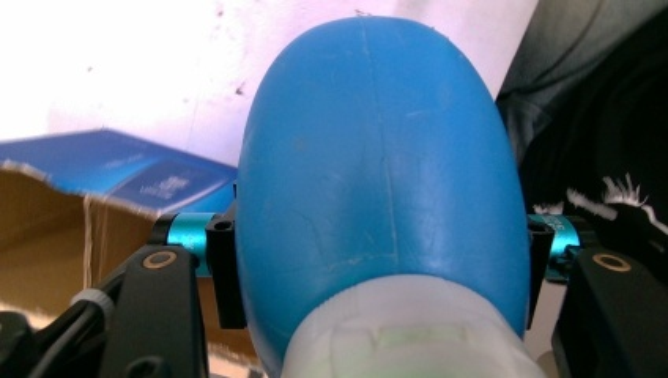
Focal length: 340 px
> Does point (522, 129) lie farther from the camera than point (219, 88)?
Yes.
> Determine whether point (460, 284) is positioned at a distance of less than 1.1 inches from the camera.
No.
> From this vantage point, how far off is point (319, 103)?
3.0 inches.
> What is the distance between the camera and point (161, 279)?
2.7 inches.
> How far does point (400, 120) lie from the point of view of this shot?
2.9 inches.
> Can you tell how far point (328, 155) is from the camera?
2.8 inches.
